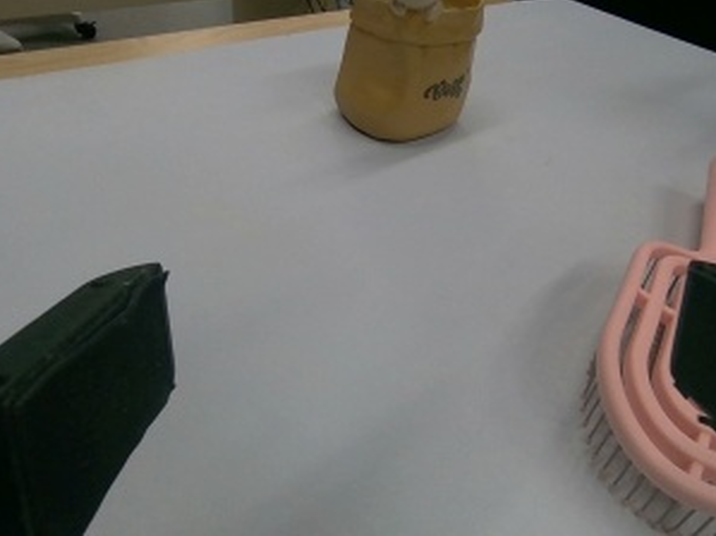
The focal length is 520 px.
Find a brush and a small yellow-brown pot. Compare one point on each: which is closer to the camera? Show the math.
Brush: at (674, 472), depth ≈ 14.2 cm
Small yellow-brown pot: at (405, 56), depth ≈ 28.1 cm
Depths: 14.2 < 28.1
Answer: brush
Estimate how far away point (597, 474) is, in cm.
16.4
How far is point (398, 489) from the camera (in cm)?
15.4
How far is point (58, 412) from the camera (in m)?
0.060
